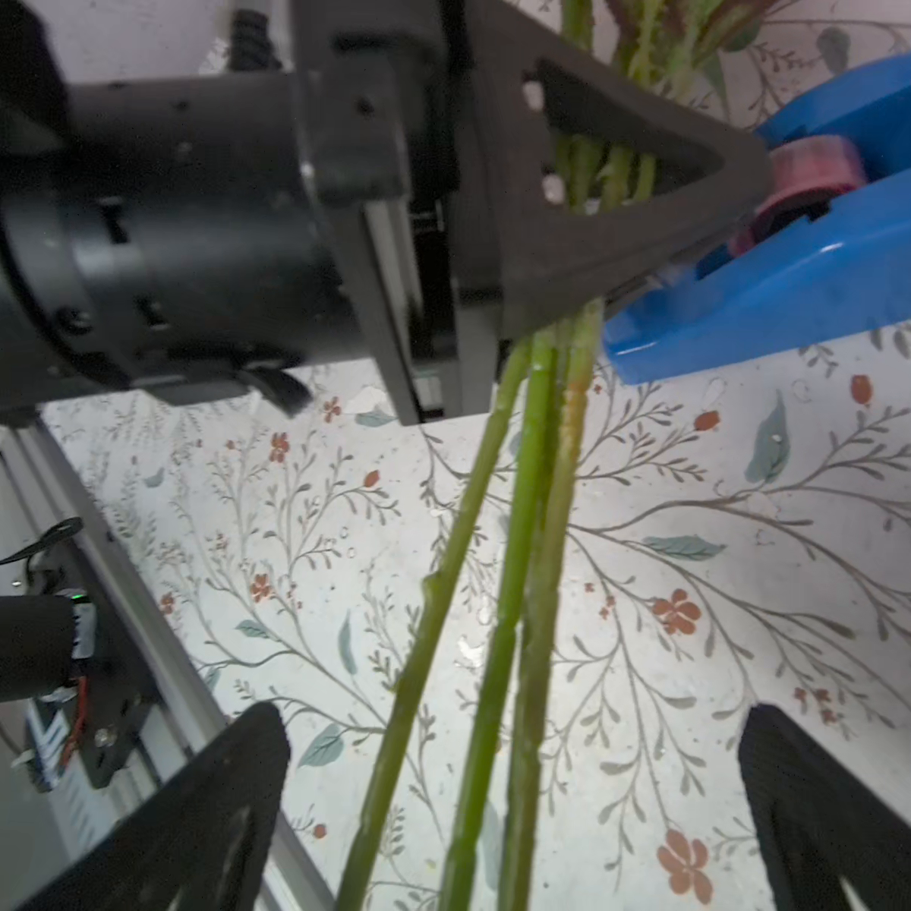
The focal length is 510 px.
end effector approach offset of the blue tape dispenser ... 8.5 cm
sideways offset of the blue tape dispenser from fingertips ... right by 9.6 cm
